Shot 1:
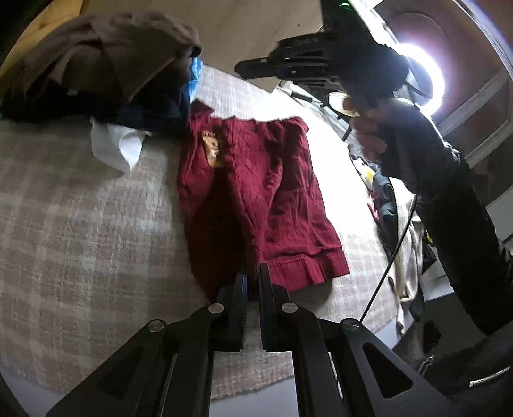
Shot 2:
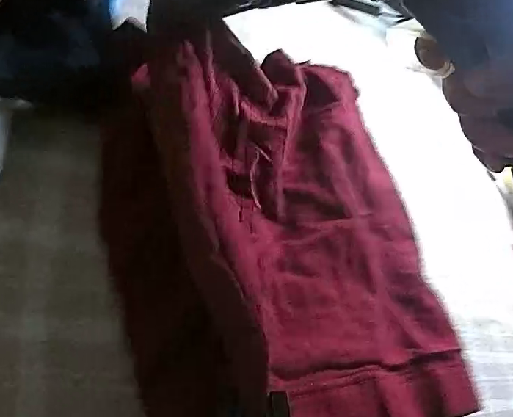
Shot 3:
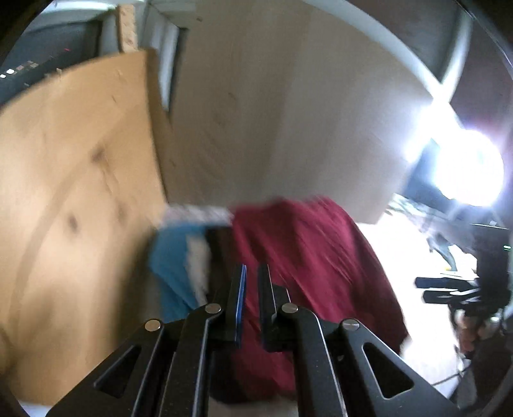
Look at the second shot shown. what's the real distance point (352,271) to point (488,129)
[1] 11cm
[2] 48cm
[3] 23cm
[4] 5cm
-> 1
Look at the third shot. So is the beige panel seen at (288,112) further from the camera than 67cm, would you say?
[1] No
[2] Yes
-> 1
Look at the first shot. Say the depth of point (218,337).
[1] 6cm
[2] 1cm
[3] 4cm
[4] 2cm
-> 1
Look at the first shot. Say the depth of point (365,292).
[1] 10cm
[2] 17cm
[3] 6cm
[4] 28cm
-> 4
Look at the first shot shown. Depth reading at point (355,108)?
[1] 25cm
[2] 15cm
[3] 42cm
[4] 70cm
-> 2
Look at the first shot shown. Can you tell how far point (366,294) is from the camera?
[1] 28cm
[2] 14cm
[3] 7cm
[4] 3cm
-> 1
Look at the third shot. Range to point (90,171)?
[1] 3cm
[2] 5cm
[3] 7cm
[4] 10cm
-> 4
